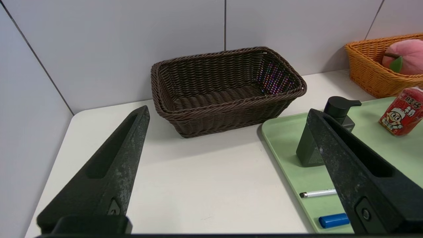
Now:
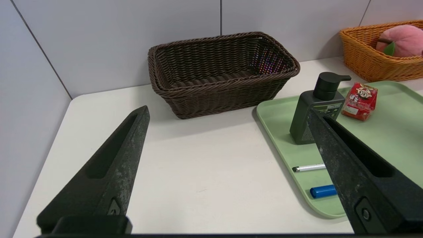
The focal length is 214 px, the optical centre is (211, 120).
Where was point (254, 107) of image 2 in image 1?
[259, 126]
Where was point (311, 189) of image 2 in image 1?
[320, 218]
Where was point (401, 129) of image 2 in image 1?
[411, 150]
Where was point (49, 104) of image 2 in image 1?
[50, 123]
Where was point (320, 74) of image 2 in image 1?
[329, 98]
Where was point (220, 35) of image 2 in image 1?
[224, 50]
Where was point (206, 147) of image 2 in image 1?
[211, 169]
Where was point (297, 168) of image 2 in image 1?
[305, 193]
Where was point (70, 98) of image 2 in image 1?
[72, 113]
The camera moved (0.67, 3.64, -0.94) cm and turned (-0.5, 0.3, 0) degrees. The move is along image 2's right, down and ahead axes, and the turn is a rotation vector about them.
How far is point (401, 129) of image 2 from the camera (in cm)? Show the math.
Match in image 1: (411, 150)
Lens distortion: small
With the camera's turn undone = (411, 150) rotated by (0.5, -0.3, 0) degrees = (409, 148)
Parallax in y = 148 − 129 = 19 px
Pixels from centre = 148 − 120 = 28 px
Depth = (focal length × move down − pixels from centre × move ahead) / parallax = (214 × 3.64 − 28 × (-0.94)) / 19 = (778.96 − (-26.32)) / 19 = 805.28 / 19 = 42.4 cm
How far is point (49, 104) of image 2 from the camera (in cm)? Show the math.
Match in image 1: (50, 123)
Lens distortion: small
With the camera's turn undone = (50, 123) rotated by (0.5, -0.3, 0) degrees = (48, 121)
Parallax in y = 121 − 104 = 17 px
Pixels from centre = 121 − 120 = 1 px
Depth = (focal length × move down − pixels from centre × move ahead) / parallax = (214 × 3.64 − 1 × (-0.94)) / 17 = (778.96 − (-0.94)) / 17 = 779.9 / 17 = 45.9 cm
